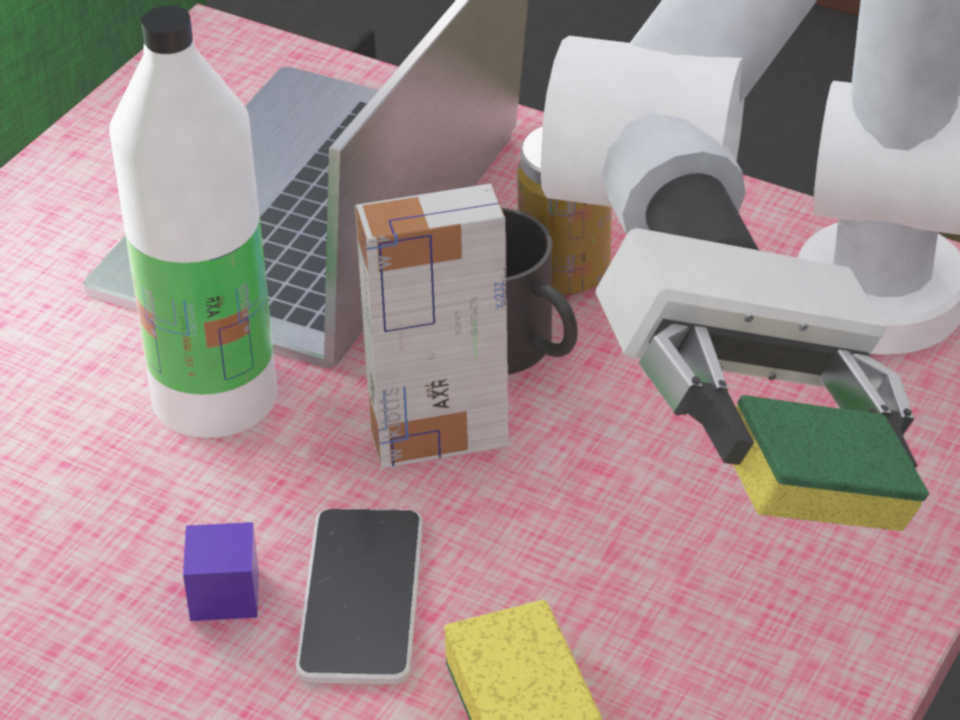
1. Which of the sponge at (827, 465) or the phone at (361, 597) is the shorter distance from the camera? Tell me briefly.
the sponge
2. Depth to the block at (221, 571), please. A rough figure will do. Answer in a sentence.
Its depth is about 1.4 m.
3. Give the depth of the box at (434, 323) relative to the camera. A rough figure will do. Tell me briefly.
About 1.5 m.
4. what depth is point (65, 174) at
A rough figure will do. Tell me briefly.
Around 1.8 m.
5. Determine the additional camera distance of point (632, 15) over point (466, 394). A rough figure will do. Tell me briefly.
Just about 2.2 m.
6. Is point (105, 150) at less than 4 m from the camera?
Yes.
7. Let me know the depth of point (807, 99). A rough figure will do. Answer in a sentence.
That's 3.5 m.
